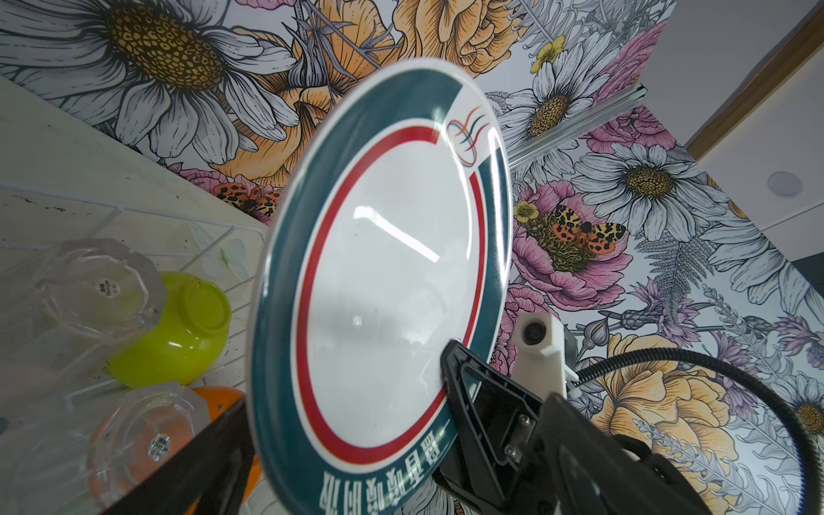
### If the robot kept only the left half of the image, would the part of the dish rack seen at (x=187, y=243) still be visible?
yes

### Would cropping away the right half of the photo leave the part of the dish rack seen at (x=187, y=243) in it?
yes

